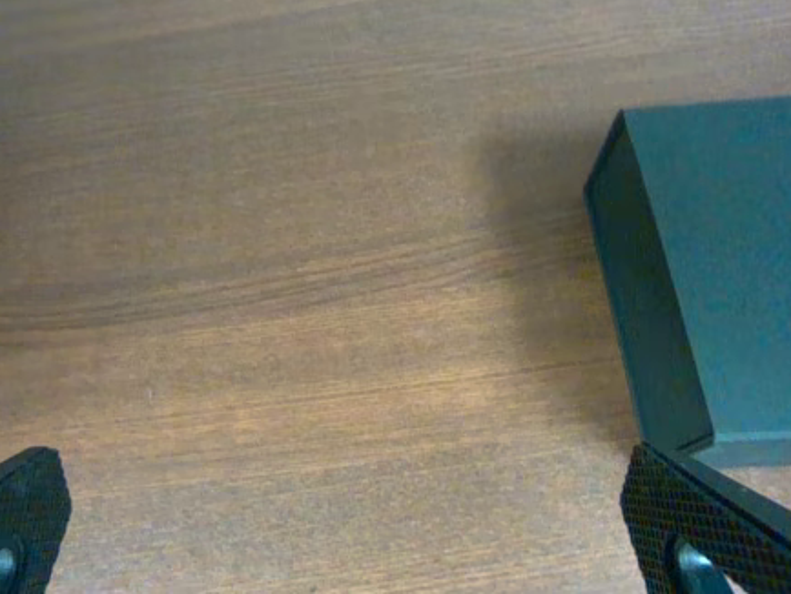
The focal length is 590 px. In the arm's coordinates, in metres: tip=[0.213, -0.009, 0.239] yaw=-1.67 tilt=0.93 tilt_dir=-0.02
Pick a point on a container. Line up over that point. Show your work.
Container: pixel (786, 266)
Spot straight below the gripper: (392, 539)
Gap right in the image: about 0.191 m
Gap up in the image: about 0.112 m
Image right, in the arm's axes = (cos(yaw), sin(yaw)) = (cos(-1.67), sin(-1.67)) = (-0.099, -0.995)
Image up, in the arm's axes = (-sin(yaw), cos(yaw)) = (0.995, -0.099)
Move = gap right * image right + gap up * image up = 0.191 * (-0.099, -0.995) + 0.112 * (0.995, -0.099) = (0.093, -0.201) m
Goal = tip + move = (0.213, -0.009) + (0.093, -0.201) = (0.306, -0.210) m
Length of the move = sqrt(0.093^2 + (-0.201)^2) = 0.221 m
Lined up to begin with (within 0.02 m)? 0.221 >= 0.02, so no
